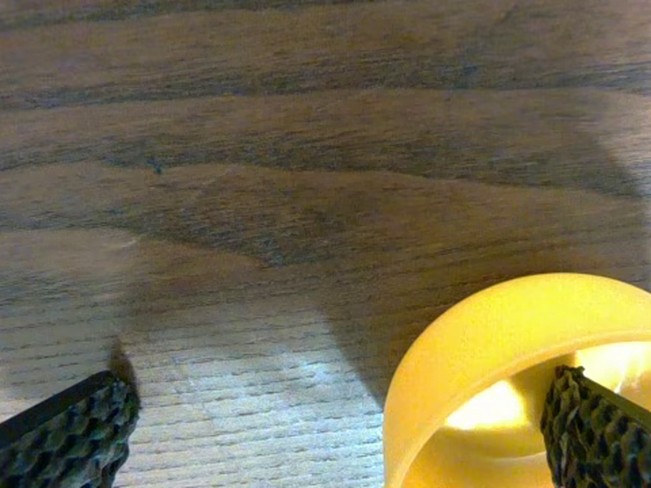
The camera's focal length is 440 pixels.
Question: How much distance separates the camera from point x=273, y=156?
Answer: about 7.9 centimeters

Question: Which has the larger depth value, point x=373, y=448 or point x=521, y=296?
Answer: point x=373, y=448

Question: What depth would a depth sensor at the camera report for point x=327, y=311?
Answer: about 9.0 centimeters

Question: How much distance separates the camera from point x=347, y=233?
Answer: about 8.4 centimeters

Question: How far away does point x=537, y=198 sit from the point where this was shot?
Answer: about 8.1 centimeters

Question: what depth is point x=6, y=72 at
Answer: about 7.4 centimeters

